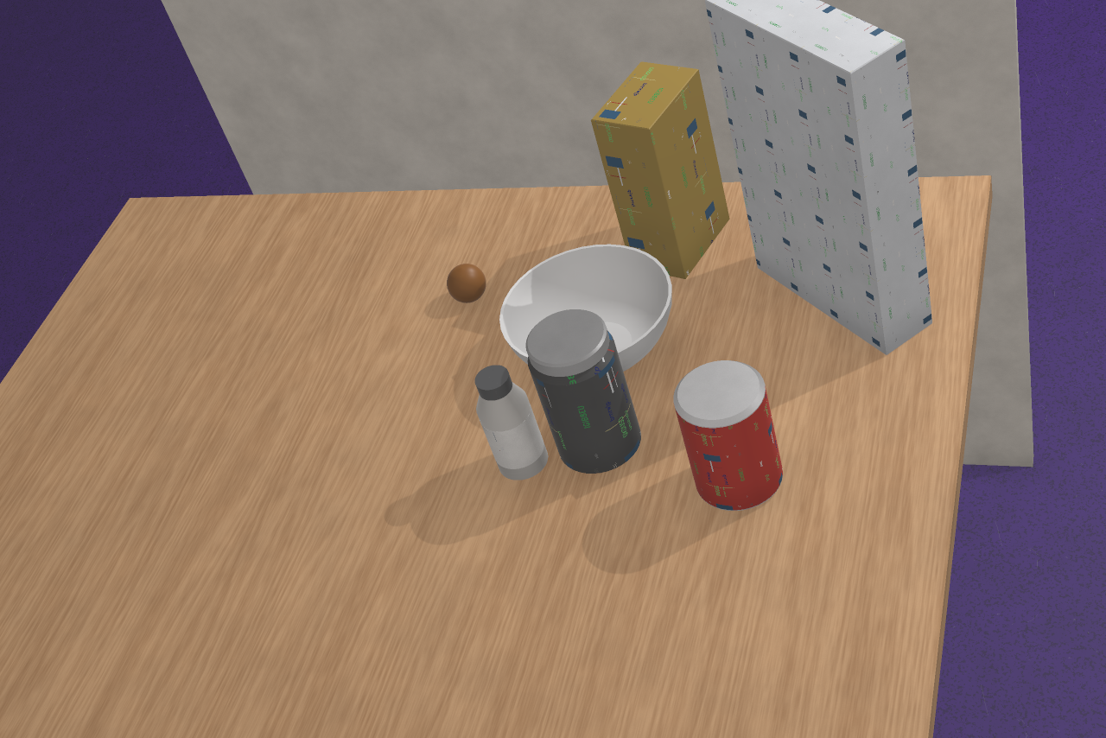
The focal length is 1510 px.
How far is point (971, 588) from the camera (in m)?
1.978
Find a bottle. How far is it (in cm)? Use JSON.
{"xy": [509, 424], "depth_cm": 129.1}
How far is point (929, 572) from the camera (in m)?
1.163
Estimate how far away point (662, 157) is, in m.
1.386
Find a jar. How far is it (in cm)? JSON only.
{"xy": [583, 391], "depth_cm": 124.5}
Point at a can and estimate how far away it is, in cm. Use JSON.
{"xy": [728, 435], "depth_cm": 118.6}
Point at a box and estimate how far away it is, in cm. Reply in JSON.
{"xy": [827, 160], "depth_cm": 123.7}
